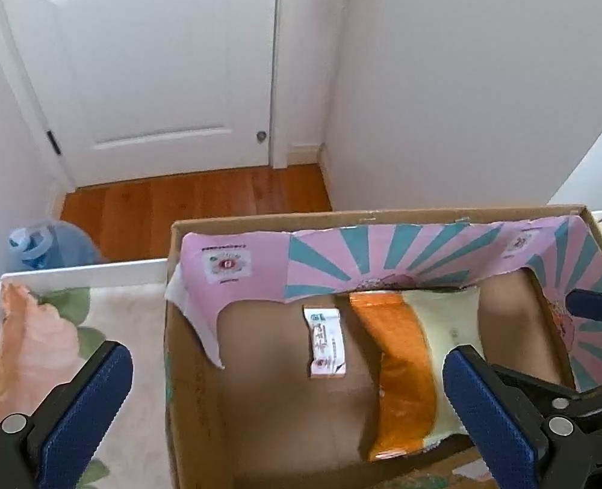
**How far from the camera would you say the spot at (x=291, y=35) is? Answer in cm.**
90.6

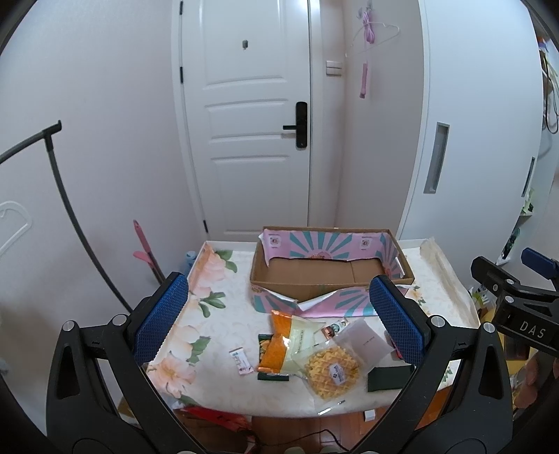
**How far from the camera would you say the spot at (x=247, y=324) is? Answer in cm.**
39.1

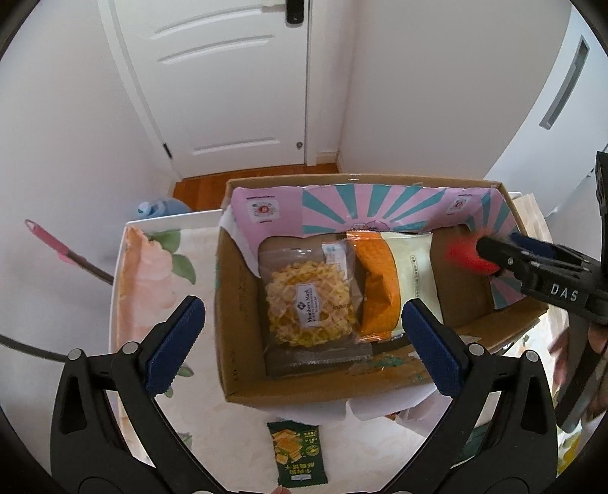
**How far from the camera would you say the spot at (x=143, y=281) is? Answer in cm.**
24.6

